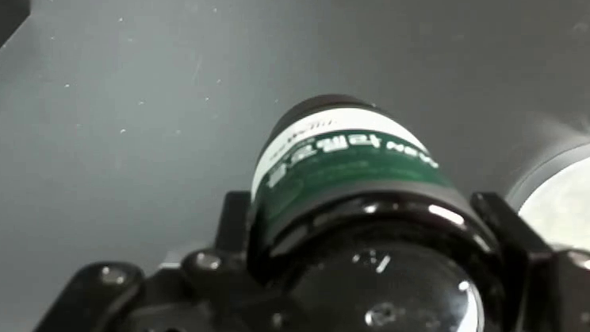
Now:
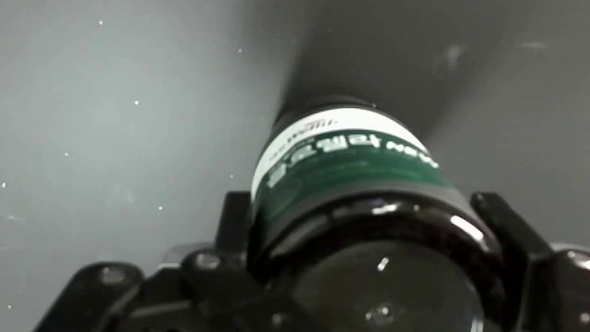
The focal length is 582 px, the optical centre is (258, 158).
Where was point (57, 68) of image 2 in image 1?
out of view
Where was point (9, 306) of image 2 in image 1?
[141, 104]
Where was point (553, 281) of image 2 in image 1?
on the gripper
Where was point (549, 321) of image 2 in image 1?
on the gripper
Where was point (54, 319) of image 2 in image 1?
on the gripper
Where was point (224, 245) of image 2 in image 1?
on the gripper
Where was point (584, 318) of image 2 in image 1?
on the gripper
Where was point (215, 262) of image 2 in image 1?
on the gripper
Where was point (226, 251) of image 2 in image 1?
on the gripper
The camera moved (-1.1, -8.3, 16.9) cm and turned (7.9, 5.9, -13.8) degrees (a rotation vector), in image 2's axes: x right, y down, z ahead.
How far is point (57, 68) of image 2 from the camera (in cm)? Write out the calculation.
Match in image 1: out of view, so can't triangulate
Estimated depth ≈ 24.1 cm
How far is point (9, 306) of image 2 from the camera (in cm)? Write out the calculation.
Match in image 1: (141, 104)
Lens distortion: small
Corrected for the turn = (141, 104) rotated by (-7.9, -5.9, 13.8) degrees = (86, 149)
Parallax in y = 149 - 306 = -157 px
Pixels from centre = 149 - 158 = -9 px
Depth = (focal length × move down - pixels from centre × move ahead) / parallax = (582 × (-8.3) - (-9) × 16.9) / (-157) = (-4830.6 - (-152.1)) / (-157) = -4678.5 / (-157) = 29.8 cm
